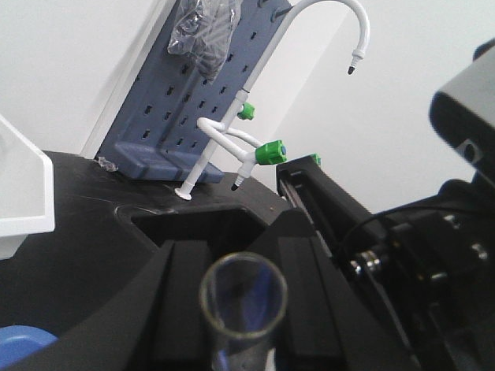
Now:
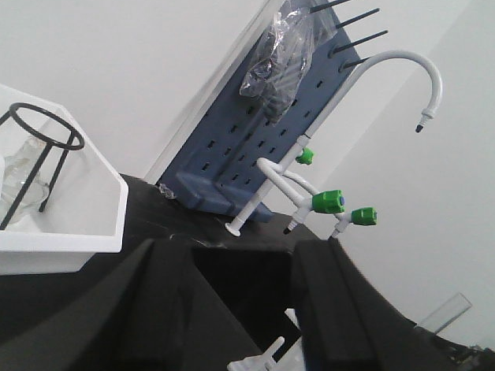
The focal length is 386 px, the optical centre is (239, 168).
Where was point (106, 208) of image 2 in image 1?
[32, 187]
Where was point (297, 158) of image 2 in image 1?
[239, 114]
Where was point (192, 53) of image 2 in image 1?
[110, 12]
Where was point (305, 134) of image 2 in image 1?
[243, 88]
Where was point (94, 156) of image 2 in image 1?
[9, 134]
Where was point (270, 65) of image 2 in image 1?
[197, 18]
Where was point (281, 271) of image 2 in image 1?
[238, 227]
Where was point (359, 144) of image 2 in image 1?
[301, 94]
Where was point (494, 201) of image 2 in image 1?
[429, 134]
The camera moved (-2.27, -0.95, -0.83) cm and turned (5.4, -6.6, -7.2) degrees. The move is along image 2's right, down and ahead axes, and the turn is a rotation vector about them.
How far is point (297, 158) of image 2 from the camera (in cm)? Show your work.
Match in image 1: (239, 114)
Lens distortion: small
Without the rotation = (239, 114) rotated by (-5.4, 6.6, 7.2) degrees = (288, 154)
Disparity in x = 288 − 297 = -9 px, too small to triangulate
Depth by eye ≈ 88.6 cm
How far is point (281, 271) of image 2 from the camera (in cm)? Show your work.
Match in image 1: (238, 227)
Lens distortion: small
Without the rotation = (238, 227) rotated by (-5.4, 6.6, 7.2) degrees = (273, 267)
Disparity in x = 273 − 281 = -8 px, too small to triangulate
Depth by eye ≈ 106.0 cm
